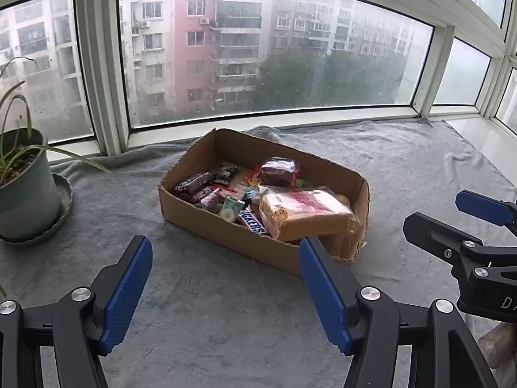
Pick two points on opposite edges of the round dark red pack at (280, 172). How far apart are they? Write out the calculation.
Actual size ~ 5.8 cm
Edge pixels: (259, 169), (297, 175)
Apparent size = sqrt((297 - 259)**2 + (175 - 169)**2) = 38 px
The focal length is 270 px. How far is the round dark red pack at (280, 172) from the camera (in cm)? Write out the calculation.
Distance from the camera = focal length * actual size / apparent size = 270 * 5.8 / 38 = 41.2 cm
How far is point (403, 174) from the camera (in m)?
0.480
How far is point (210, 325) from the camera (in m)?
0.257
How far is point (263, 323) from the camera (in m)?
0.262
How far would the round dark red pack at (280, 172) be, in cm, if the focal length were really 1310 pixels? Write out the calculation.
Distance from the camera = focal length * actual size / apparent size = 1310 * 5.8 / 38 = 199.9 cm
